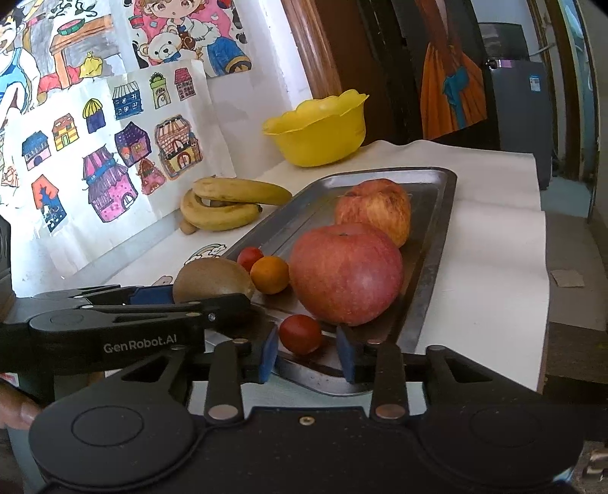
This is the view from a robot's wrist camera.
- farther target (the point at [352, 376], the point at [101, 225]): the point at [101, 225]
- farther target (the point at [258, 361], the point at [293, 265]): the point at [293, 265]
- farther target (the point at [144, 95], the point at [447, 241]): the point at [144, 95]
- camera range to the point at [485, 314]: 152 mm
